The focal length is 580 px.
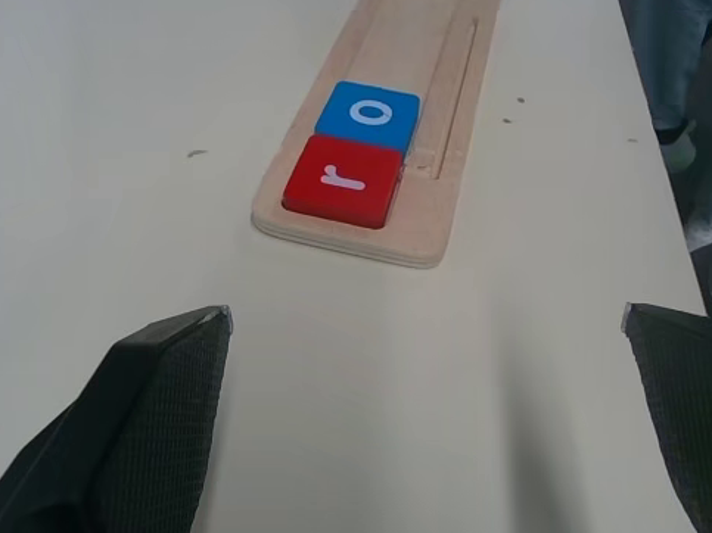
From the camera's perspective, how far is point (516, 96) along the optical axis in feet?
0.73

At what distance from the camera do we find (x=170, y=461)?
0.08m

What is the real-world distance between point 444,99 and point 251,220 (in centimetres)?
8.6

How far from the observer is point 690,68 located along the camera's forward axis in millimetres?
932

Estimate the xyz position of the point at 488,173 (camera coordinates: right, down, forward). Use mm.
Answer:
(45, -32, 194)

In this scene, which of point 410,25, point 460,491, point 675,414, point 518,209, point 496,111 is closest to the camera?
point 675,414

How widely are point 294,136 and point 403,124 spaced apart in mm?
36

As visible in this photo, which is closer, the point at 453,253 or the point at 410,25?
the point at 453,253

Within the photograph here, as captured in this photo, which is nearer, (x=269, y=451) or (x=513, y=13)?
(x=269, y=451)

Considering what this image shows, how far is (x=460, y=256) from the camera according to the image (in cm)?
17.0

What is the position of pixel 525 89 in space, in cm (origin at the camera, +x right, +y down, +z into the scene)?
(6.7, -7.0, 22.5)

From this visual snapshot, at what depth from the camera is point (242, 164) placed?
0.19 metres

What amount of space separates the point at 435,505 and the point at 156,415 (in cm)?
7.6

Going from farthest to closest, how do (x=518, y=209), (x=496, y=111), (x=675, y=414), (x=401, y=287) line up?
(x=496, y=111) → (x=518, y=209) → (x=401, y=287) → (x=675, y=414)

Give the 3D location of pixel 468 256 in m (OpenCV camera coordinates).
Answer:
(0.033, -0.003, 0.170)

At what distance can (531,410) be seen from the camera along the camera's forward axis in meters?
0.14

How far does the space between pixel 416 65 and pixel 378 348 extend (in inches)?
4.91

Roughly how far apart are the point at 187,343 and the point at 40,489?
2.8 cm

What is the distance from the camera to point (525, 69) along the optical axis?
234mm

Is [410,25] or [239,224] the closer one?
[239,224]

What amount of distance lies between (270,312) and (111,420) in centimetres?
8.9

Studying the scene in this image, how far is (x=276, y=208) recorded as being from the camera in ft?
0.56

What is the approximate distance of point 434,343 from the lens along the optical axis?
15.1cm
